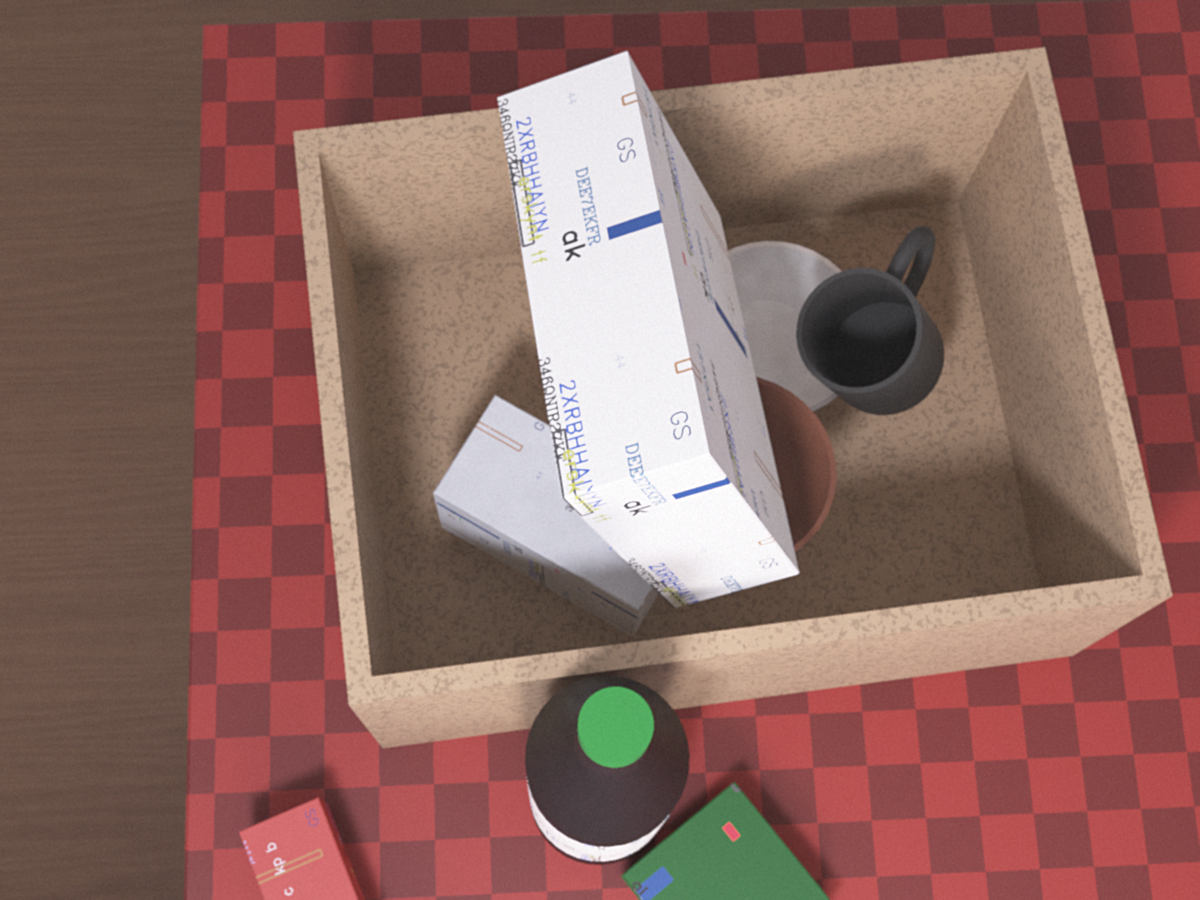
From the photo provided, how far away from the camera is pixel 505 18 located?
3.675 ft

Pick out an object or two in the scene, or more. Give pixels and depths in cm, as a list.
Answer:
- mug (875, 332): 100.9 cm

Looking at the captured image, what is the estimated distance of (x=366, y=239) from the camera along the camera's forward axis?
1.021 m

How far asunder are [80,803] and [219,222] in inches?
34.09

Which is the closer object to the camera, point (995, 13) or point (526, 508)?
point (526, 508)

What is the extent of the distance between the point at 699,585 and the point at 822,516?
0.090m

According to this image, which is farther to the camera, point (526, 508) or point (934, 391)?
point (934, 391)

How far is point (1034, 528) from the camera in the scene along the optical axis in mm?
1015

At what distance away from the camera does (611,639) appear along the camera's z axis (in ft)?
3.297

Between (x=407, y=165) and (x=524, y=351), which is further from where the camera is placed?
(x=524, y=351)

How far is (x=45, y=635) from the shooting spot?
70.00 inches

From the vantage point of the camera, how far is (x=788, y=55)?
1.118m

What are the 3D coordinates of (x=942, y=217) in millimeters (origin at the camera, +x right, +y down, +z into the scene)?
(212, -144, 1085)

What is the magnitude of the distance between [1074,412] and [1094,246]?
8.01 inches

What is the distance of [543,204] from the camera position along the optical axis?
801 mm

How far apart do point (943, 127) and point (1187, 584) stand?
304 mm

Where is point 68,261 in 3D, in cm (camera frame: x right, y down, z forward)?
(-57.6, -20.4, 189.4)

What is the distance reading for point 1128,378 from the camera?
1061 mm
